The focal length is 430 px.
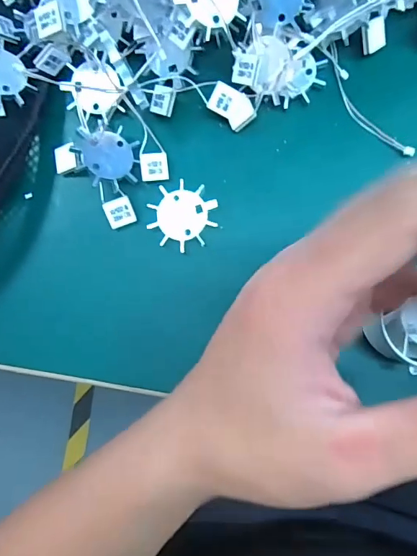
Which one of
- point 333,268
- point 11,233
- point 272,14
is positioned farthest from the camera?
point 11,233

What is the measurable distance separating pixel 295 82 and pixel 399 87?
6.1 centimetres

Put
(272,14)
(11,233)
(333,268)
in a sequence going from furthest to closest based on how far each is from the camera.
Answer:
(11,233), (272,14), (333,268)

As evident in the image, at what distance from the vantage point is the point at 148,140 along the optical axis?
0.834ft

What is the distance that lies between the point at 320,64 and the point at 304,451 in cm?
21.1

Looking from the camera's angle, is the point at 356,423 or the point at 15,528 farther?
the point at 15,528

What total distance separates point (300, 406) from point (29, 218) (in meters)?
0.206

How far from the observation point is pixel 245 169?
0.255 meters

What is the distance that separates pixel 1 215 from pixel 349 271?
21.3cm

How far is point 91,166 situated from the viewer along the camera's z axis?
0.241m

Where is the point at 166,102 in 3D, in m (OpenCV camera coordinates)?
(-0.024, -0.101, 0.249)

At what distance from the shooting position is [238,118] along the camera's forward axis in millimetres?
248

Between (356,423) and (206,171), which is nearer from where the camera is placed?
(356,423)

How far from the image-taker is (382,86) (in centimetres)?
25.0

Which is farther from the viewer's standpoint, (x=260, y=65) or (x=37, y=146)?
(x=37, y=146)

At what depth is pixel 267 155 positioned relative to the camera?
0.255 metres

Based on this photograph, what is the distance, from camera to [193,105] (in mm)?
259

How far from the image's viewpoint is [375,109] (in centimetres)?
25.0

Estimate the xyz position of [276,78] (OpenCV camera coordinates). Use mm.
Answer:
(38, -112, 244)

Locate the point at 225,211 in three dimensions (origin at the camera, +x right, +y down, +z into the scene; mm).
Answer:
(10, -39, 252)

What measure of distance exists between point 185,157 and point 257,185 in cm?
4.5

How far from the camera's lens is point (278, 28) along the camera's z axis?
0.235 meters

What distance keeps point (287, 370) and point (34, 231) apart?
197 mm
